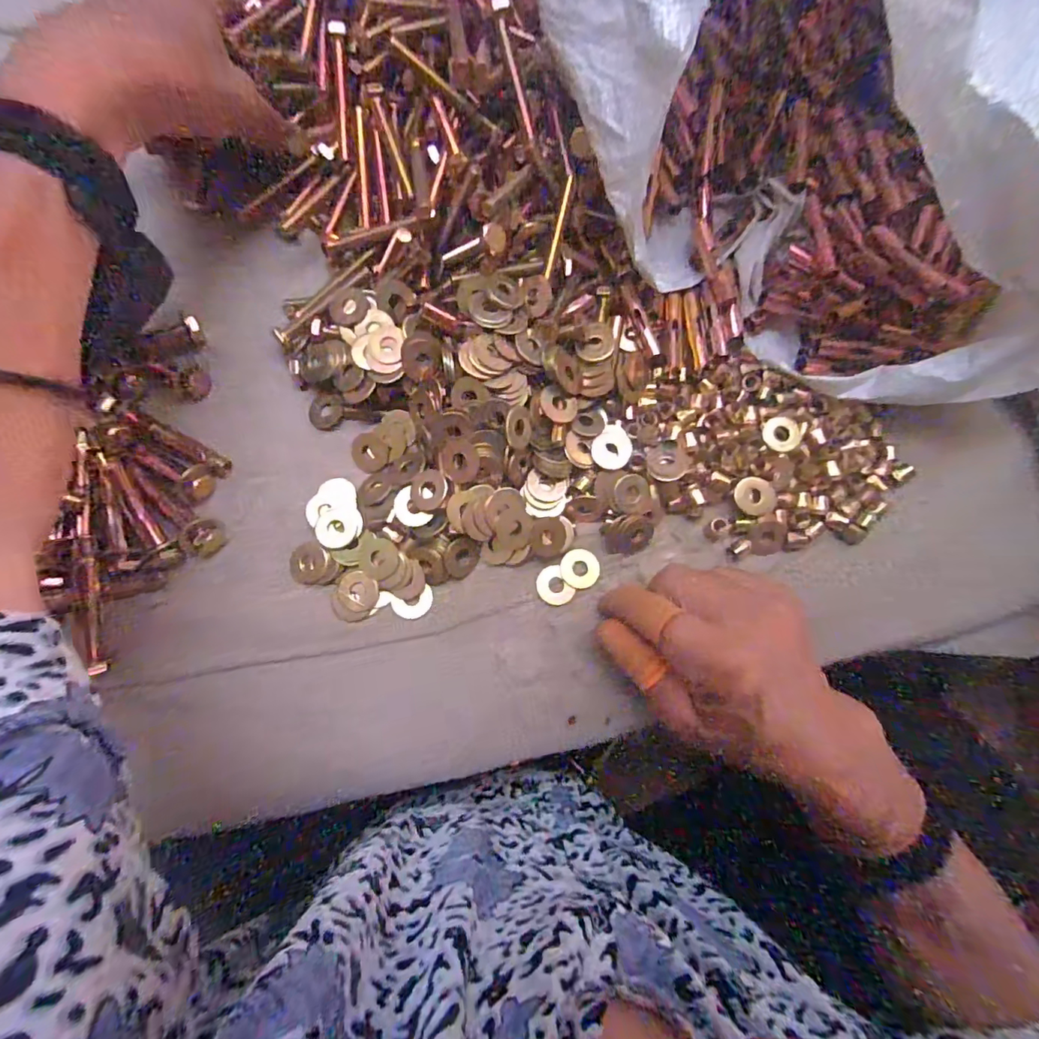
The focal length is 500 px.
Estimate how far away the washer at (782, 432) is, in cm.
27.7
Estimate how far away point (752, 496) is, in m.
0.269
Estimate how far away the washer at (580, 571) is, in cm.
26.9
